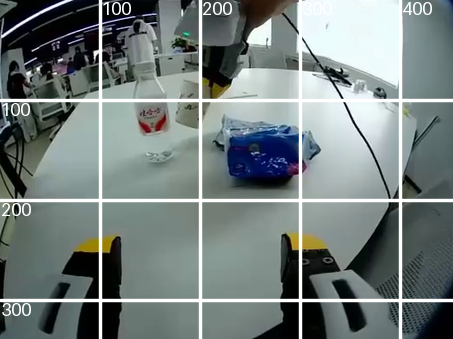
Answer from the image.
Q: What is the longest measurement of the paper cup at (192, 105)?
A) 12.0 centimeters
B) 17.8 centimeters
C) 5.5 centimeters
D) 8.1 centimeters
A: D
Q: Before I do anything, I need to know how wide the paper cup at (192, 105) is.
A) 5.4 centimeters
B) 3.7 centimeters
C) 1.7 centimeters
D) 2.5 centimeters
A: A
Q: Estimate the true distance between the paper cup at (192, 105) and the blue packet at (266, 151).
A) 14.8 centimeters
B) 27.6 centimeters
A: A
